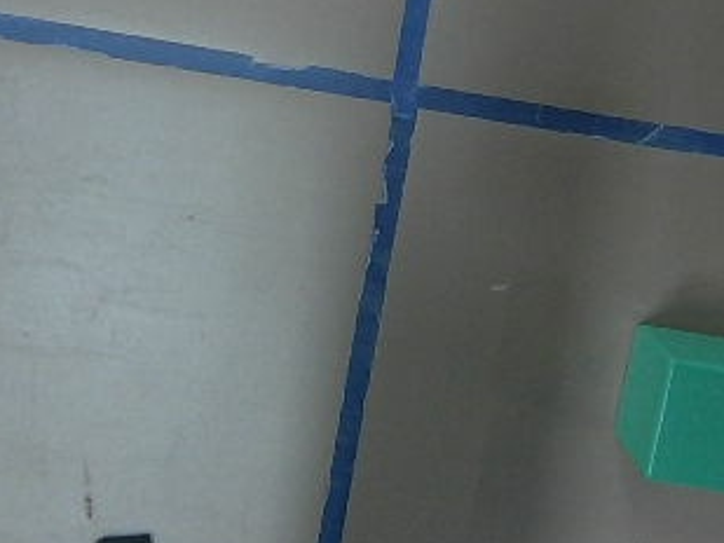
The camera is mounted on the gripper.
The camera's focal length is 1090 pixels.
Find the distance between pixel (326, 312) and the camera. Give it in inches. 18.2 in
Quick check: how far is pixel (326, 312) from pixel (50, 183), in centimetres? 12.5 cm
